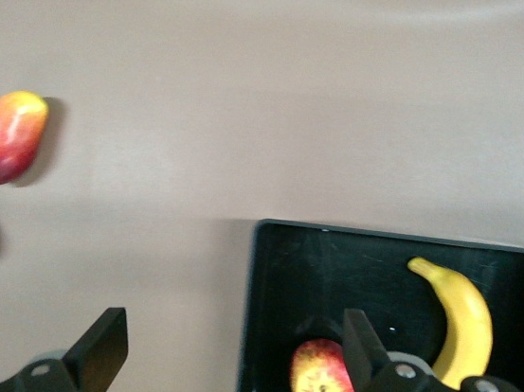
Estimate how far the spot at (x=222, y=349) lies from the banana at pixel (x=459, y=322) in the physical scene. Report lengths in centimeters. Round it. 26
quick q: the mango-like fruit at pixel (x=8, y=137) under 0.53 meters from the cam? yes
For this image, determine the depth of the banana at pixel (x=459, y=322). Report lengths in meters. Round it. 0.38
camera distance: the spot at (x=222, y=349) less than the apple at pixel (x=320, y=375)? no
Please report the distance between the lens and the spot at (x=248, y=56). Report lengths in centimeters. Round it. 43
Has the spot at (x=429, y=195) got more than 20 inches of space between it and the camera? no
